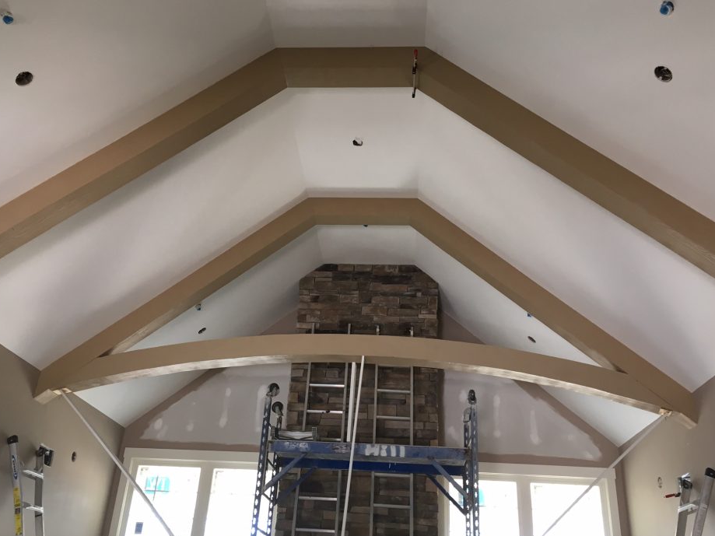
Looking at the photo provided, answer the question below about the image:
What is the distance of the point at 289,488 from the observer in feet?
19.9

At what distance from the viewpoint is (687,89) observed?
325 cm

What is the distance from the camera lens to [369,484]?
6320mm

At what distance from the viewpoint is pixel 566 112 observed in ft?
12.9

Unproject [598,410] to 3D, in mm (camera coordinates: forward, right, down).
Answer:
(6193, 2265, 1338)

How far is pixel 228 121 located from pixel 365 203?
1.96m

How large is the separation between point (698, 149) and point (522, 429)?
3.93 meters

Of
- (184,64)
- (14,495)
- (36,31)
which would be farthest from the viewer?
(14,495)

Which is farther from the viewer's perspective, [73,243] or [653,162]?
[73,243]

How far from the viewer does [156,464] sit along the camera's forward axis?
22.3ft

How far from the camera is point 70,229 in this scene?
4350 mm

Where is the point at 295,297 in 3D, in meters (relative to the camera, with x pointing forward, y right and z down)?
(7.41, -0.70, 0.33)

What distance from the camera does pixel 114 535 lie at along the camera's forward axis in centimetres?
642

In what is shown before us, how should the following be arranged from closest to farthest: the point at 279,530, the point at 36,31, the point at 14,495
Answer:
the point at 36,31, the point at 14,495, the point at 279,530

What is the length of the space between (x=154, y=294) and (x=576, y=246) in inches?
132

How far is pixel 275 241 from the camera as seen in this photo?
19.2 feet

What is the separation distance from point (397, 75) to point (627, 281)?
6.93 feet

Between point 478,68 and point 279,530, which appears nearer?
point 478,68

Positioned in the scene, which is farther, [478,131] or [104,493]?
[104,493]

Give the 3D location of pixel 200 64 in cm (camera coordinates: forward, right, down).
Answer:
(402, -96, -125)

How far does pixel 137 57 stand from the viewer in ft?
12.1

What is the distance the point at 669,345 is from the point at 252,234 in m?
3.43

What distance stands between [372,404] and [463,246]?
201 cm
